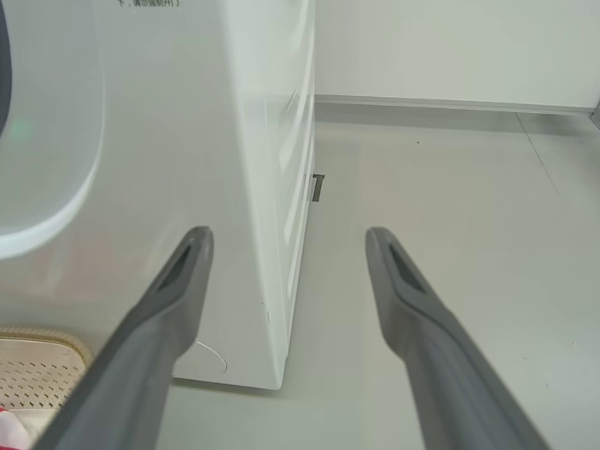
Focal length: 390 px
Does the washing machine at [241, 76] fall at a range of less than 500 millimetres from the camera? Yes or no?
Yes.
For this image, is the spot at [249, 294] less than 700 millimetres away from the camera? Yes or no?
Yes.
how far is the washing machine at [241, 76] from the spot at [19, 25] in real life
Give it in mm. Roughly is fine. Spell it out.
One hundred thirty-one millimetres.
